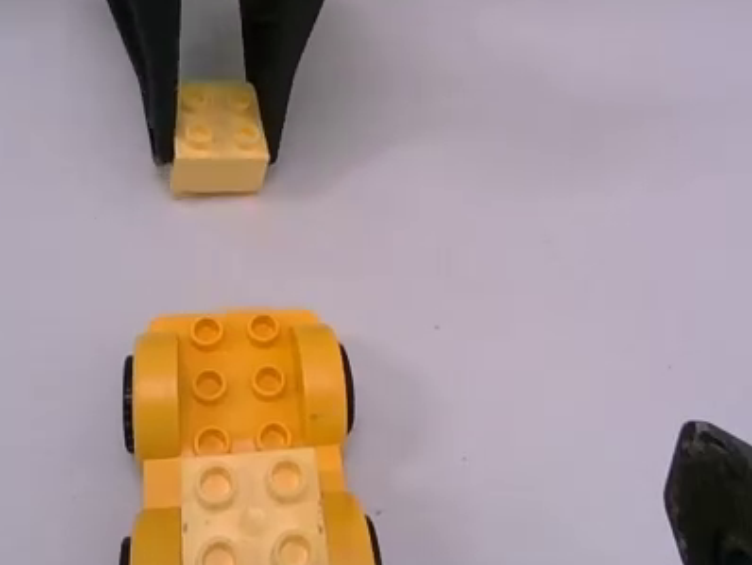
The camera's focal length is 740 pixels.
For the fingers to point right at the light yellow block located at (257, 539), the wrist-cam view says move down.
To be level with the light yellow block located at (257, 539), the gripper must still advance 43 millimetres.
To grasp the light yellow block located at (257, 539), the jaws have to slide left.
